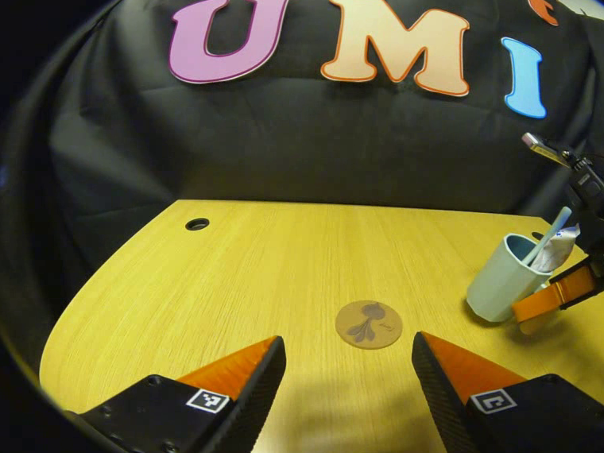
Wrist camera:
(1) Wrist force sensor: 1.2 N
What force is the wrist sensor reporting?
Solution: 1.2 N
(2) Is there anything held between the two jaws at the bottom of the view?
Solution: No, nothing is held between them.
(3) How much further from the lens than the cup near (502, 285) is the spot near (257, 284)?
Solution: About 14.4cm
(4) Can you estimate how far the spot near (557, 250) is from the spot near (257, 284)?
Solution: About 36.4cm
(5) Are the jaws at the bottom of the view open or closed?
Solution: They are open, with a wide gap between them.
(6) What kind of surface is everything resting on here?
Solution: A light yellow wooden tabletop
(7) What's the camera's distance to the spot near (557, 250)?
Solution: About 15.0cm
